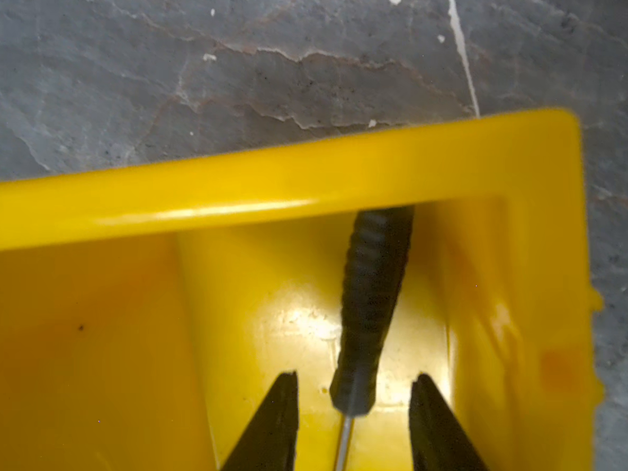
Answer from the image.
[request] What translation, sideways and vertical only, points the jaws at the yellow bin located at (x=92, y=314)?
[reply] 0.075 m to the left / 0.011 m up
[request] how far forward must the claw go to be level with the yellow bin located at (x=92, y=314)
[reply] 0.014 m
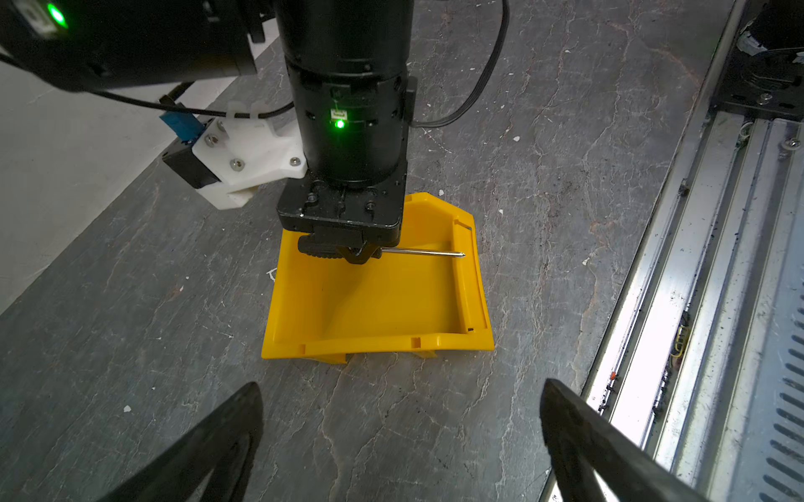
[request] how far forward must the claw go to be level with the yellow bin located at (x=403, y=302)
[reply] 0.177 m
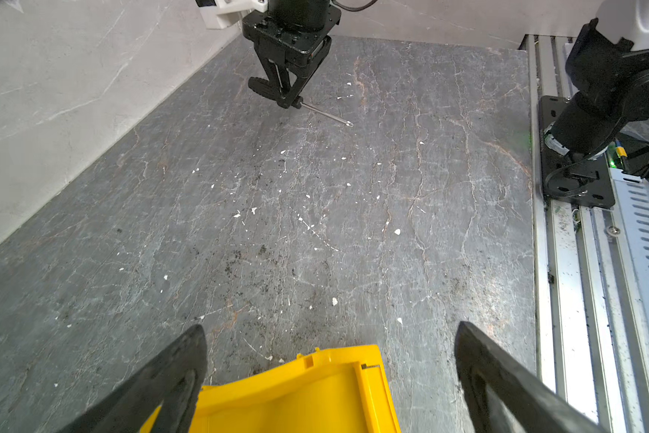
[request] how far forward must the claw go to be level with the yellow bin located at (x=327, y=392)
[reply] 0.078 m
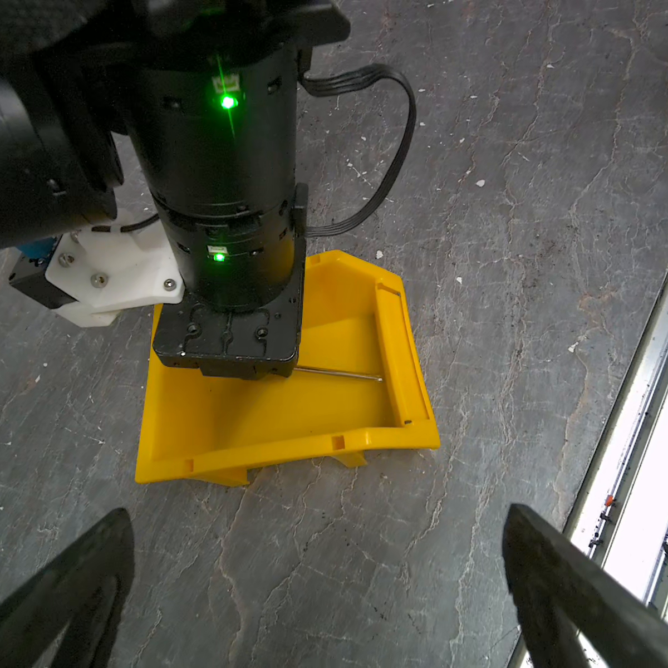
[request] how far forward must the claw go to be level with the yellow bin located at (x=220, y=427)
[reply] 0.180 m
